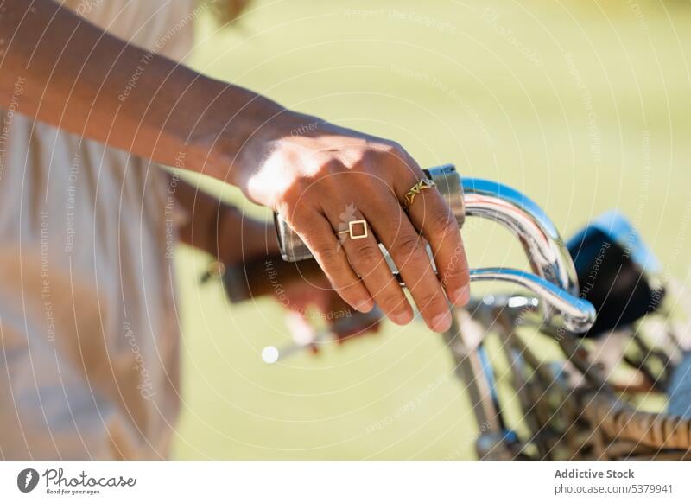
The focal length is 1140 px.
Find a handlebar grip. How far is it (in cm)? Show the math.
Pixel: (434, 175)
Edge pixels: (279, 245), (462, 185)
Apparent span = √((462 − 279)² + (245 − 185)²) = 193 px
True span ≈ 11.5 cm
Distance = focal length × true span ÷ apparent span = 1140 × 11.5 ÷ 193 = 67.9 cm
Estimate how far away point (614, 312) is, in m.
0.834
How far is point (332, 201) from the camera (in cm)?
65.8
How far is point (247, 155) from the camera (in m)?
0.700
